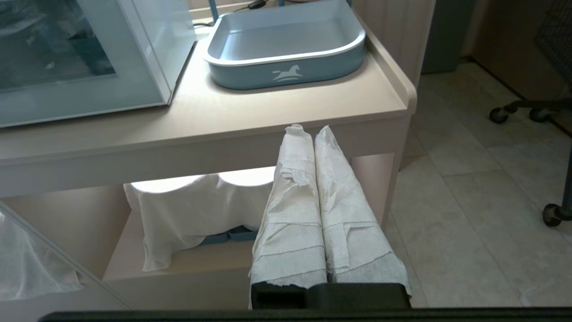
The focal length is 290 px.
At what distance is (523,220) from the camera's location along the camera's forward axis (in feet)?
4.171

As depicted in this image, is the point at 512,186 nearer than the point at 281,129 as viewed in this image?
No

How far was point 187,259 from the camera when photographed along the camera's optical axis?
2.859 feet

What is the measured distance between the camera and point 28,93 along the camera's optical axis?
0.531 metres

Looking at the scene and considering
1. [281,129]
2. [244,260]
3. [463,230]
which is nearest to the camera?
[281,129]

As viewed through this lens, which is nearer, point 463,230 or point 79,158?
point 79,158

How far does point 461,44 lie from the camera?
204.4 centimetres

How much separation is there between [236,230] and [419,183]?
39.58 inches

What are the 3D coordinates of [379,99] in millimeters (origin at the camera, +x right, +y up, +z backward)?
(162, 110, -507)

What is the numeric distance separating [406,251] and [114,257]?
1096 mm

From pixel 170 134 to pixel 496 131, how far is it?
1.809m

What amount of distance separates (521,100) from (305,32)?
58.27 inches

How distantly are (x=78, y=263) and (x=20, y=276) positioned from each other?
0.793 feet

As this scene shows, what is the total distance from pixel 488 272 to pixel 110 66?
1.406 meters

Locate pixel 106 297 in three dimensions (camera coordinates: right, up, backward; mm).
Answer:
(-572, -425, -919)

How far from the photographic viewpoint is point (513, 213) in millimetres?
1297

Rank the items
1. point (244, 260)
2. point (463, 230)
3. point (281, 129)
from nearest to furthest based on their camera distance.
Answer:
point (281, 129) → point (244, 260) → point (463, 230)

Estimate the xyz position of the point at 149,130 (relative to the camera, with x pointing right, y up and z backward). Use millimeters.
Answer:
(-244, 58, -517)

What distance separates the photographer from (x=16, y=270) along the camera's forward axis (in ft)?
2.806

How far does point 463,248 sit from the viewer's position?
1.210 m

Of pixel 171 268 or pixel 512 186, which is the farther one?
pixel 512 186

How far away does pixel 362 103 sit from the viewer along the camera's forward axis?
50.5 cm

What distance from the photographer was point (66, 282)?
33.56 inches
